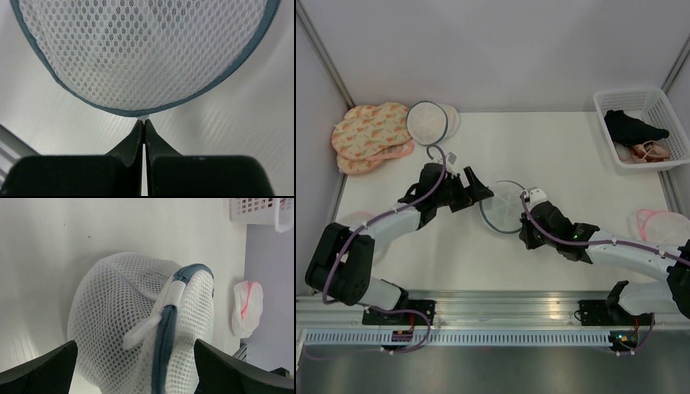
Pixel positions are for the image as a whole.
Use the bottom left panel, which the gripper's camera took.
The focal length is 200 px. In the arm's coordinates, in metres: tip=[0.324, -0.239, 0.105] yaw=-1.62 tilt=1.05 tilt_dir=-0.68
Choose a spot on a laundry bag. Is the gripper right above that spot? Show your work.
Laundry bag: pixel (128, 328)
Where the gripper would land: (133, 344)
Offset right in the image ≈ -0.005 m
Offset up in the image ≈ 0.012 m
Image right, in the arm's axes = (cos(yaw), sin(yaw)) = (cos(-1.62), sin(-1.62)) = (-0.049, -0.999)
Image up, in the arm's axes = (-sin(yaw), cos(yaw)) = (0.999, -0.049)
Move = offset right × image right + offset up × image up = -0.005 × (-0.049, -0.999) + 0.012 × (0.999, -0.049) = (0.012, 0.004) m
Target = tip + move = (0.324, -0.239) + (0.012, 0.004) = (0.336, -0.235) m
Distance to move = √(0.012² + 0.004²) = 0.013 m
Lined up (within 0.02 m)? 0.013 < 0.02, so yes
